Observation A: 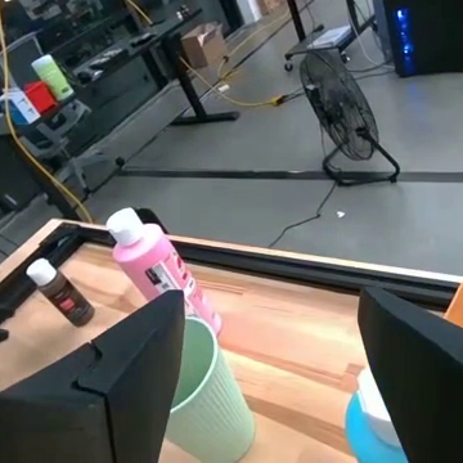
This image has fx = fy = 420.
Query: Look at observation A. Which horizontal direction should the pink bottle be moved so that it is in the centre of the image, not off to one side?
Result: Right.
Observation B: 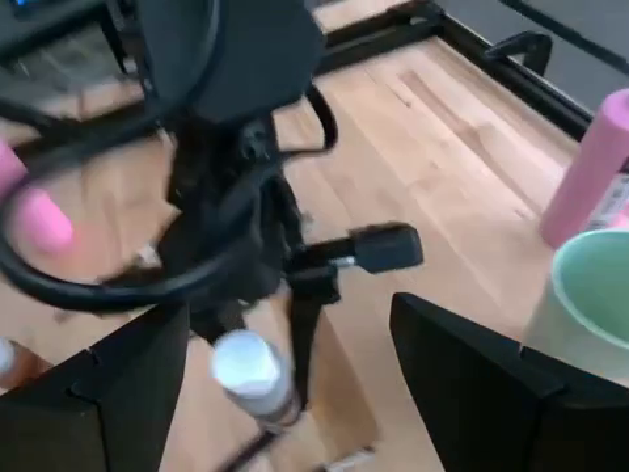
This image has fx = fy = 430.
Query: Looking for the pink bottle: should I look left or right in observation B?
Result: Right.
